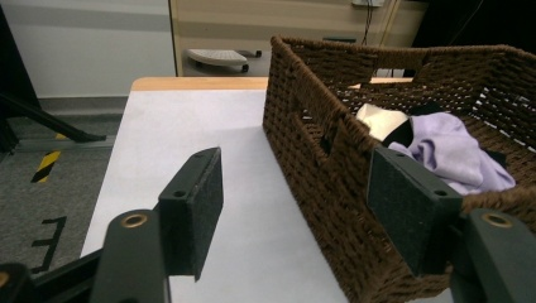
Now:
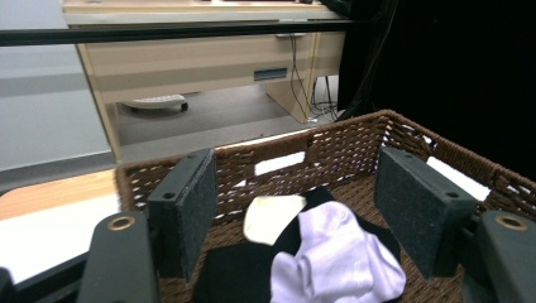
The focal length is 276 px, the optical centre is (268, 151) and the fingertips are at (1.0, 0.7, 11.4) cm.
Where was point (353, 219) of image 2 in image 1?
[464, 129]
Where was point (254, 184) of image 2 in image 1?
[368, 90]
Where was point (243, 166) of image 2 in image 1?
[363, 68]
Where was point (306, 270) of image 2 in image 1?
[428, 150]
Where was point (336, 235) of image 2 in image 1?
[452, 135]
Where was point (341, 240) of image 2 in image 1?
[458, 138]
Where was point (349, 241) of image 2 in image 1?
[465, 141]
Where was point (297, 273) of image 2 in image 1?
[415, 155]
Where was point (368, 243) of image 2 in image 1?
[479, 149]
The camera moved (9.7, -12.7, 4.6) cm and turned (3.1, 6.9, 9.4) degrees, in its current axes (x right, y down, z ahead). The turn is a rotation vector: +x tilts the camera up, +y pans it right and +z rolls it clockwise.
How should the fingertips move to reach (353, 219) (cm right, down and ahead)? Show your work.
In image 1: (464, 129)
Lens distortion: small
Without the rotation = (464, 129) rotated by (-3.1, -6.9, -9.4) degrees = (413, 118)
Parallax in y = 118 - 219 = -101 px
Pixels from centre = 118 - 151 = -33 px
Depth = (focal length * move down - pixels from centre * move ahead) / parallax = (276 * (-12.7) - (-33) * 4.6) / (-101) = (-3505.2 - (-151.8)) / (-101) = -3353.4 / (-101) = 33.2 cm
Right of the camera = (x - centre x) * depth / focal length = (353 - 268) * 33.2 / 276 = 10.2 cm
Down from the camera = (y - centre y) * depth / focal length = (219 - 151) * 33.2 / 276 = 8.2 cm
Offset = (right, down, depth) - fingertips = (10.2, 8.2, 33.2) - (1.0, 0.7, 11.4) = (9.2, 7.5, 21.8) cm
Between the fingers? no
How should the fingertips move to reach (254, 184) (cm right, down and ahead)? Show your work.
In image 1: (368, 90)
Lens distortion: small
Without the rotation = (368, 90) rotated by (-3.1, -6.9, -9.4) degrees = (322, 95)
Parallax in y = 95 - 184 = -89 px
Pixels from centre = 95 - 151 = -56 px
Depth = (focal length * move down - pixels from centre * move ahead) / parallax = (276 * (-12.7) - (-56) * 4.6) / (-89) = (-3505.2 - (-257.6)) / (-89) = -3247.6 / (-89) = 36.5 cm
Right of the camera = (x - centre x) * depth / focal length = (254 - 268) * 36.5 / 276 = -1.9 cm
Down from the camera = (y - centre y) * depth / focal length = (184 - 151) * 36.5 / 276 = 4.4 cm
Offset = (right, down, depth) - fingertips = (-1.9, 4.4, 36.5) - (1.0, 0.7, 11.4) = (-2.9, 3.7, 25.1) cm
Between the fingers? no
